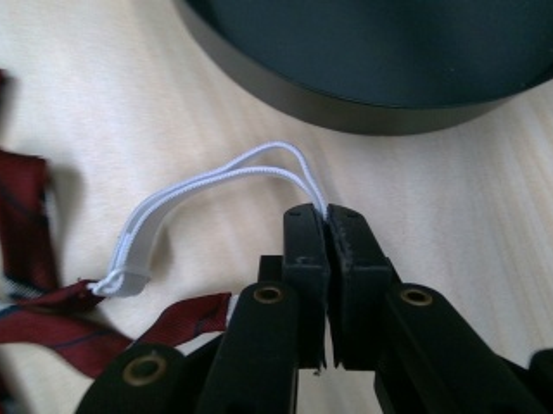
camera proximity the surface at <204, 307> vs the surface at <171, 116>	surface at <204, 307>
distance the surface at <419, 159> to the surface at <204, 307> (centimeters)	8
range to the surface at <184, 211> (centimeters)	12
the surface at <524, 197> to the surface at <69, 342> dist (centimeters)	15
sensor-to-surface at <166, 376> distance (centimeters)	5
